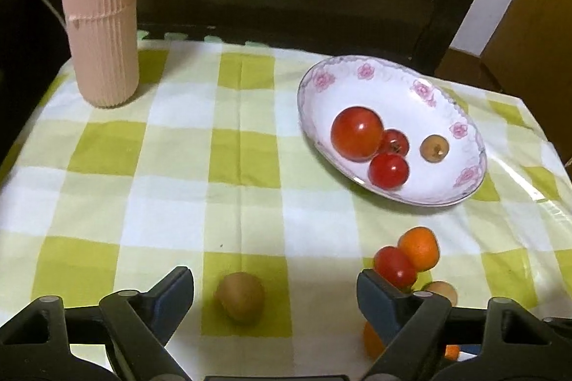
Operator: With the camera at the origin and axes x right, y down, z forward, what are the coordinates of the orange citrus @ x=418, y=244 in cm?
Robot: 10.0, 3.6, 24.5
